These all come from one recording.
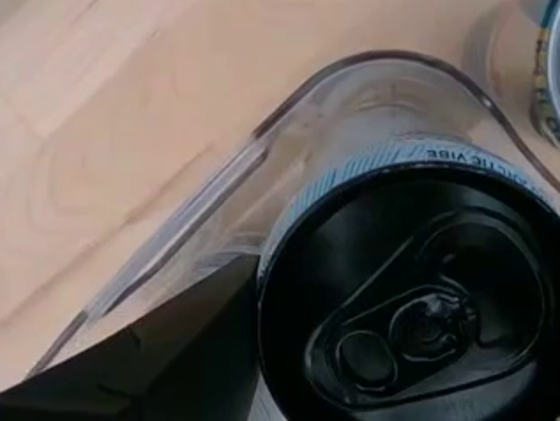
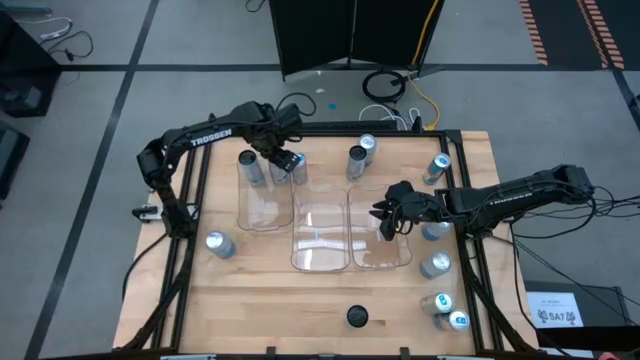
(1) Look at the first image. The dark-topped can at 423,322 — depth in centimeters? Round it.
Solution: Around 9 centimeters
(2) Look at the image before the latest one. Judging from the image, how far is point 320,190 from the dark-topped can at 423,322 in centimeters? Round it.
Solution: Around 3 centimeters
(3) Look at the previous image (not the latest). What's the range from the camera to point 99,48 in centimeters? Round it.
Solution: Around 26 centimeters
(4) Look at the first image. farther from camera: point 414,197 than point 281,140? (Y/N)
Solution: N
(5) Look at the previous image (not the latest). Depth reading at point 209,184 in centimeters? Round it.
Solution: Around 26 centimeters
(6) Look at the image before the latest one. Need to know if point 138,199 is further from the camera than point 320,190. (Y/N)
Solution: Y
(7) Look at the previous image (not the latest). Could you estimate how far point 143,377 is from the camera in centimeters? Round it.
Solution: Around 6 centimeters
